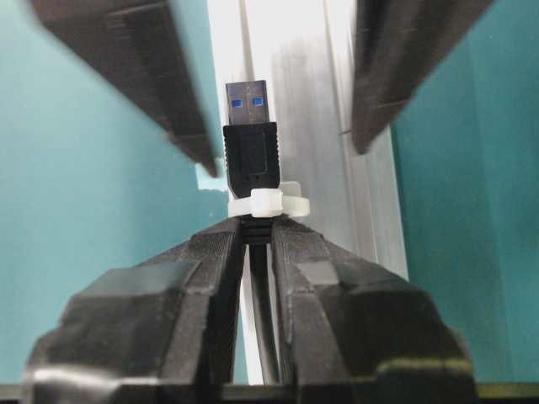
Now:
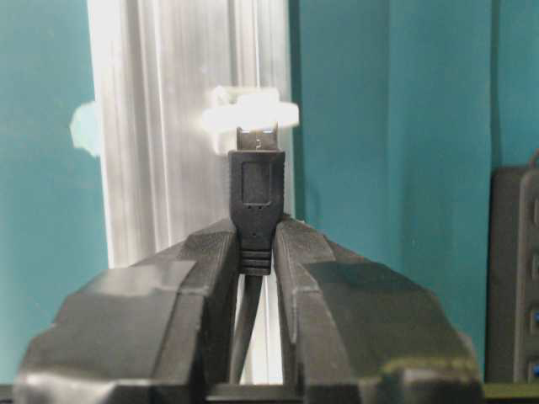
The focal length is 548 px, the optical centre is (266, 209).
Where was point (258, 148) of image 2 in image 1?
moved
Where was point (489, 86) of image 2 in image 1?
out of view
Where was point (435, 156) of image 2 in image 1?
out of view
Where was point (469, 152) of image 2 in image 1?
out of view
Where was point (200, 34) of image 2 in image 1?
out of view
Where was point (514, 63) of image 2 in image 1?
out of view
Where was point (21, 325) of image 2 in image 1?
[137, 127]
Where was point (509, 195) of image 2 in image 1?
out of view
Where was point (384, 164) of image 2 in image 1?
out of view
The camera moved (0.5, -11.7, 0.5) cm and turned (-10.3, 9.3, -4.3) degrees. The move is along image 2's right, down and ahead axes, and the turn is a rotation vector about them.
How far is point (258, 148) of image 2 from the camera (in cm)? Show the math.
Same point in image 1: it moved, so can't triangulate
Estimated depth ~ 15.0 cm
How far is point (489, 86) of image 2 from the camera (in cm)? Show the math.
Same point in image 1: out of view, so can't triangulate
Estimated depth ~ 21.3 cm
